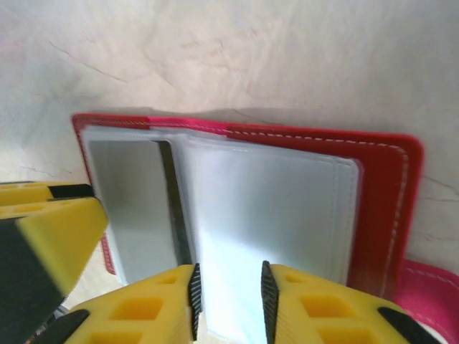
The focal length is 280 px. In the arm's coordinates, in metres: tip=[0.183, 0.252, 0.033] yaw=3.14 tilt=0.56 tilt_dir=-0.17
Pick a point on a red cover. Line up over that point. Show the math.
Red cover: at (380, 201)
Spot straight below the gripper: (258, 247)
Offset right in the picture ≈ 0.038 m
Offset up in the picture ≈ 0.027 m
Picture right, in the arm's axes = (cos(yaw), sin(yaw)) = (cos(3.14), sin(3.14)) = (-1.000, 0.002)
Picture up, in the arm's axes = (-sin(yaw), cos(yaw)) = (-0.002, -1.000)
Move = offset right · picture right + offset up · picture up = 0.038 · (-1.000, 0.002) + 0.027 · (-0.002, -1.000) = (-0.038, -0.027) m
Target = tip + move = (0.183, 0.252) + (-0.038, -0.027) = (0.145, 0.225) m
Distance to move = √((-0.038)² + (-0.027)²) = 0.047 m
Lined up to begin with (within 0.02 m)? 0.047 ≥ 0.02, so no
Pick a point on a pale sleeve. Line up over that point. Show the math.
Pale sleeve: at (265, 208)
Spot straight below the gripper: (258, 247)
Offset right in the picture ≈ 0.003 m
Offset up in the picture ≈ 0.017 m
Picture right, in the arm's axes = (cos(yaw), sin(yaw)) = (cos(3.14), sin(3.14)) = (-1.000, 0.002)
Picture up, in the arm's axes = (-sin(yaw), cos(yaw)) = (-0.002, -1.000)
Move = offset right · picture right + offset up · picture up = 0.003 · (-1.000, 0.002) + 0.017 · (-0.002, -1.000) = (-0.003, -0.017) m
Target = tip + move = (0.183, 0.252) + (-0.003, -0.017) = (0.180, 0.235) m
Distance to move = √((-0.003)² + (-0.017)²) = 0.017 m
Lined up to begin with (within 0.02 m)? 0.017 < 0.02, so yes
